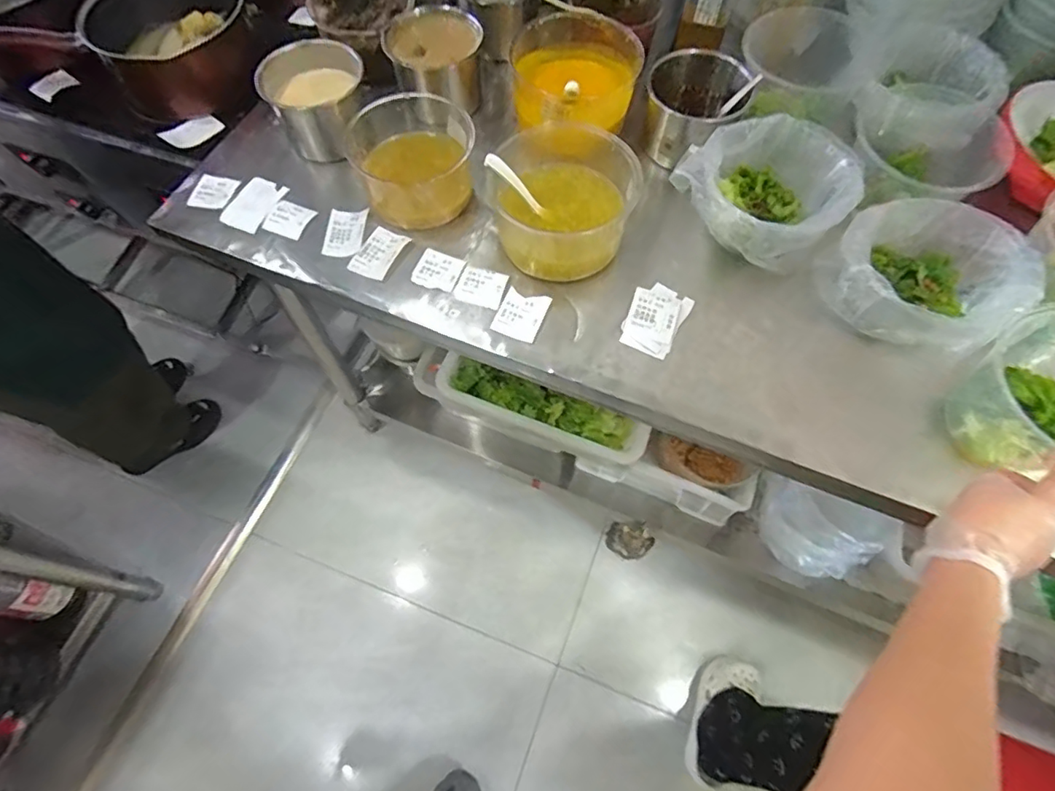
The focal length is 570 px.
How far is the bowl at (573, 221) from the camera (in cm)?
68.6
